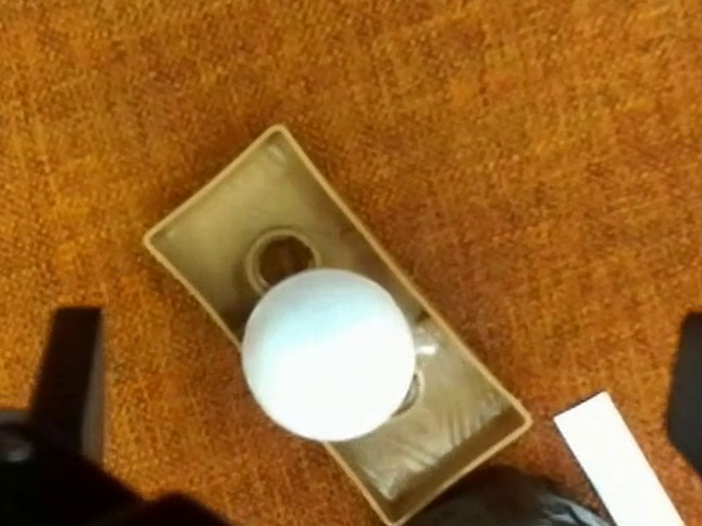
<question>For this image, determine the depth of the point at <296, 154>. Answer in m. Roughly is fine. Leave out the unit.</question>
<answer>0.24</answer>
<question>What depth would a depth sensor at the camera report for the point at <577, 378> in m? Roughly is fine. Leave out the unit.</question>
<answer>0.26</answer>
<question>How far does the point at <637, 221> lie from the point of view of this shot in m? Roughly is fine. Leave out the unit.</question>
<answer>0.25</answer>
<question>How long would a straight line from the point at <577, 378> to the point at <637, 221> be in m? Roughly is fine. Leave out the unit.</question>
<answer>0.04</answer>
<question>quick q: the point at <50, 456> farther from cam than the point at <50, 4>?</question>
<answer>no</answer>
<question>Estimate the distance that separates the point at <210, 180> and the point at <50, 4>. Answer in m. Roughly is fine. Leave out the unit.</question>
<answer>0.06</answer>
<question>Depth reading at the point at <210, 180> in m? Roughly is fine. Leave out the unit.</question>
<answer>0.24</answer>
